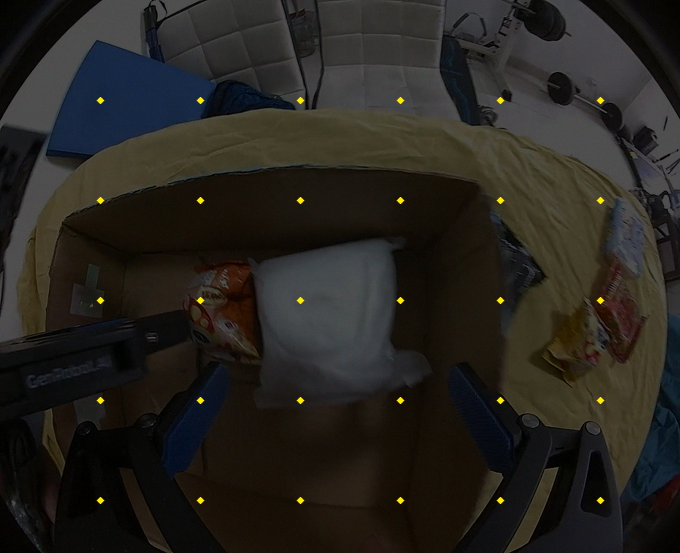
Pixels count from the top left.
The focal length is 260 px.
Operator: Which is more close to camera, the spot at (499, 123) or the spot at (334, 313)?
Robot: spot at (334, 313)
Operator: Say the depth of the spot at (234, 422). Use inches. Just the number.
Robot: 7.4
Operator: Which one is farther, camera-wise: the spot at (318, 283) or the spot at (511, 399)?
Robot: spot at (511, 399)
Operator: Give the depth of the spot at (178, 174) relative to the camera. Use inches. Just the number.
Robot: 9.2
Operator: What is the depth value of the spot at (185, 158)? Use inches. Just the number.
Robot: 9.3
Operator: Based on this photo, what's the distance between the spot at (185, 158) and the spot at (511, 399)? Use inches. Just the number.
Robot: 16.3
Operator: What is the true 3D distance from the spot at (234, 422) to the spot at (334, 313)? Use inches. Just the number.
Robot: 5.5
